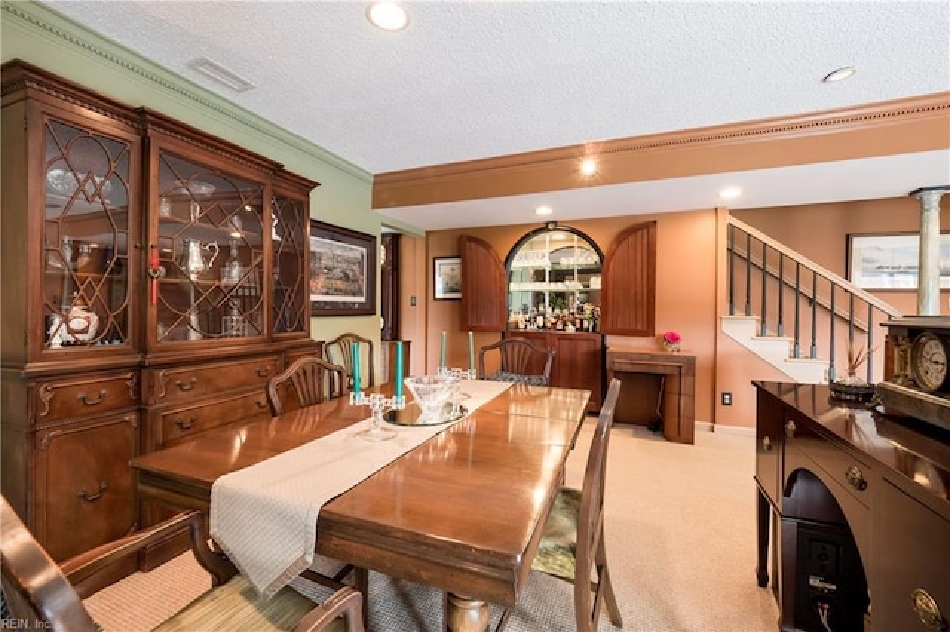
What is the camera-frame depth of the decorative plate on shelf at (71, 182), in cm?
168.1
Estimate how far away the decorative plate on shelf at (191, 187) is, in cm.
214.8
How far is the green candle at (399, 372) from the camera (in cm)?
152.2
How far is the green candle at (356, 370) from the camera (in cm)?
142.7
